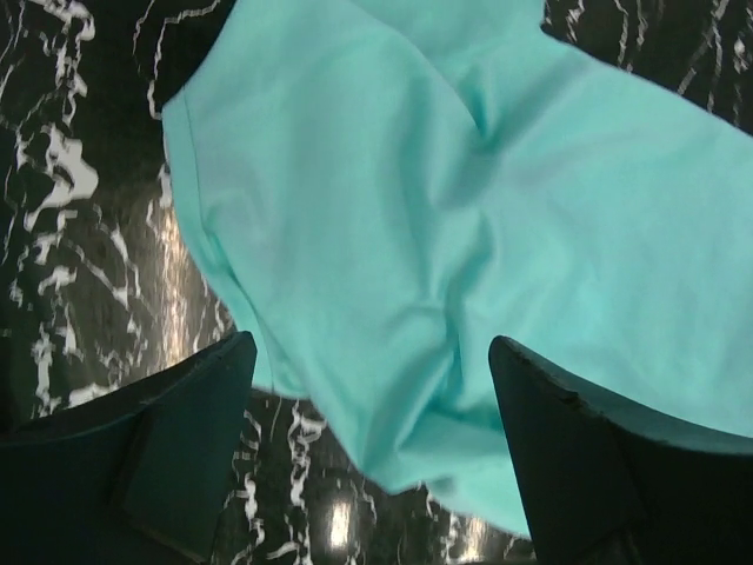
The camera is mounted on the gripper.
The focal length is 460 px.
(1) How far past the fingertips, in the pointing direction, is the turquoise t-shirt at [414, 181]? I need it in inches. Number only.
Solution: 6.2
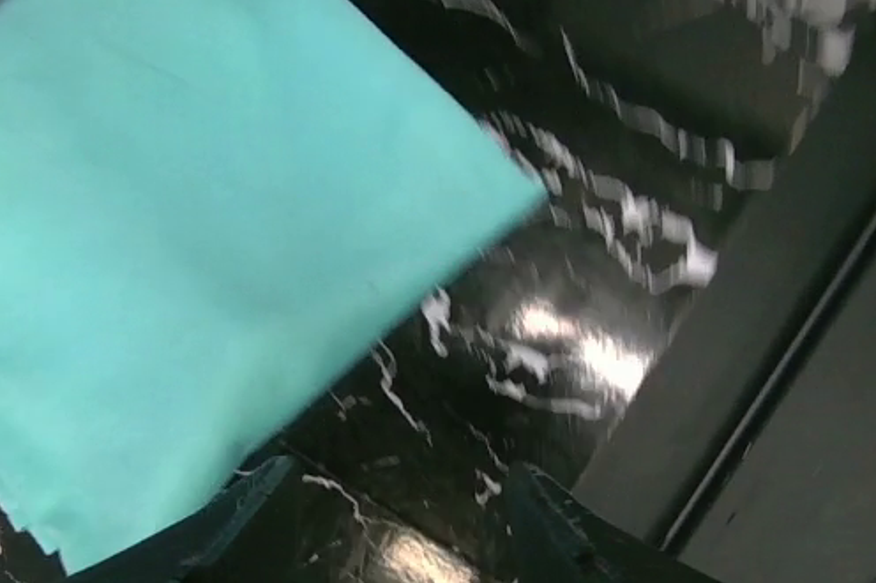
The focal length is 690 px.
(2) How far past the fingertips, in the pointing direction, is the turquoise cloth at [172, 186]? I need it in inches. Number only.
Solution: 5.2
